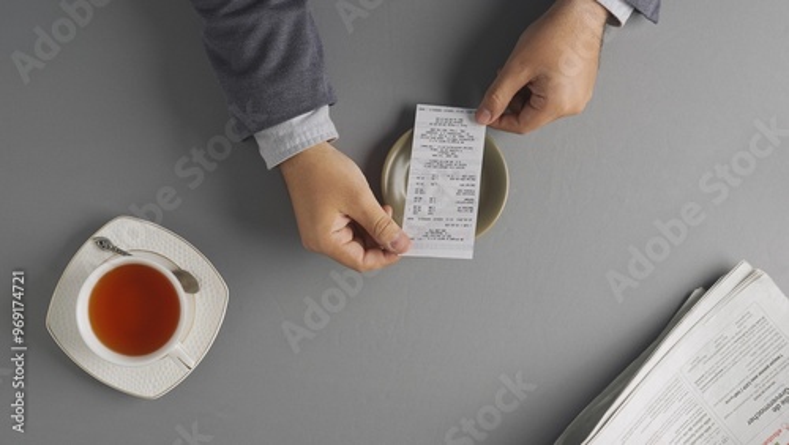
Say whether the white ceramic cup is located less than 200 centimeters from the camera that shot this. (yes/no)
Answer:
yes
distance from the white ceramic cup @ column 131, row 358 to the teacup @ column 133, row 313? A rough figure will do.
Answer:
4 centimeters
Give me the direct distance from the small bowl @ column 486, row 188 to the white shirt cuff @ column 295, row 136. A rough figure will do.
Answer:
18 centimeters
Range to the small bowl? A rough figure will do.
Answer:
103 centimeters
